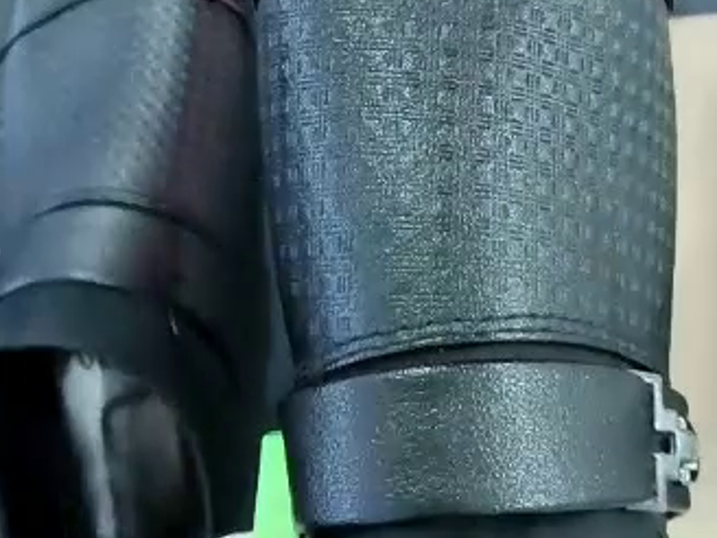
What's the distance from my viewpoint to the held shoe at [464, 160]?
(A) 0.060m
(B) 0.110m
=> (B) 0.110m
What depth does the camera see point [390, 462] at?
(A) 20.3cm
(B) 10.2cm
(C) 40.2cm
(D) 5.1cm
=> (B) 10.2cm
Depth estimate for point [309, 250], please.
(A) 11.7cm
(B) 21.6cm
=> (A) 11.7cm
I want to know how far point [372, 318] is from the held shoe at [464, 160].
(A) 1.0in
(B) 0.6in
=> (A) 1.0in
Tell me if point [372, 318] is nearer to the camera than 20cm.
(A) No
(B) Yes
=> (B) Yes
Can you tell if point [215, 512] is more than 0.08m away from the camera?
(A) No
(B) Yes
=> (B) Yes
